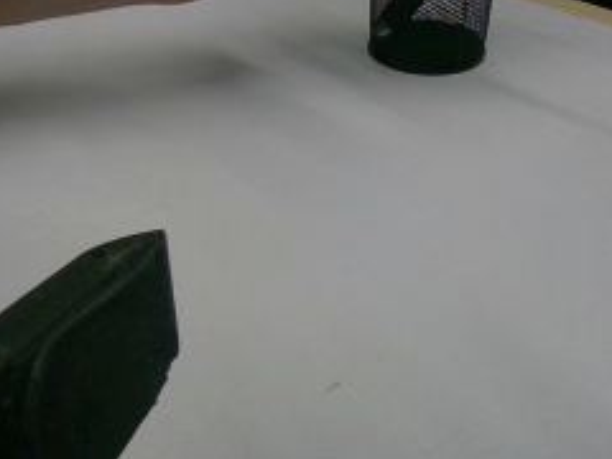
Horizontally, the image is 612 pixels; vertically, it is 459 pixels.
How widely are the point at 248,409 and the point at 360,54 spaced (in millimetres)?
276

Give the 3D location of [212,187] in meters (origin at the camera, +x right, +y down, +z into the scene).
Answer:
(-0.044, -0.021, 0.278)

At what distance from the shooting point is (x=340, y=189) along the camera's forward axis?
27.0cm

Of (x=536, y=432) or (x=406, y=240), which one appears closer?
(x=536, y=432)

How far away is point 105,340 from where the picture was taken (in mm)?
75

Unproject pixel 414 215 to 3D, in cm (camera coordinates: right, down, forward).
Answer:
(5.0, -0.6, 25.2)

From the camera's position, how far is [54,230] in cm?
26.2

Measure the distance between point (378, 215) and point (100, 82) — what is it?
21.8 centimetres

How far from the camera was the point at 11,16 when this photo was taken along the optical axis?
32.0cm

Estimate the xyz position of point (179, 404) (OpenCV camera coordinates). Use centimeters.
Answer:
(-4.0, 5.7, 18.9)

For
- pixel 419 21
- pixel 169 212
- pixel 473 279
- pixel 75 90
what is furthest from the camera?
pixel 75 90

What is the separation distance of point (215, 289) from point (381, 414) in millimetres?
85

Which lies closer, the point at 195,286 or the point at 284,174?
the point at 195,286

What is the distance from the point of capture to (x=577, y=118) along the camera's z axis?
0.307m

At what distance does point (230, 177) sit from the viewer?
0.284 m

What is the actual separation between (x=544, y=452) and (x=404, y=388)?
0.048 metres

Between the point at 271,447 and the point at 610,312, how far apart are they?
5.30 inches

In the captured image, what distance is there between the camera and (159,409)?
188 millimetres

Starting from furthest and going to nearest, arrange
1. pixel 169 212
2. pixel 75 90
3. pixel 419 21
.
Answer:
pixel 75 90, pixel 419 21, pixel 169 212

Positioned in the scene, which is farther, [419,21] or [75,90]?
[75,90]

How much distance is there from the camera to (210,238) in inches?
9.85

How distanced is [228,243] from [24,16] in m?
0.186

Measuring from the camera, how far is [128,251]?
3.35 inches
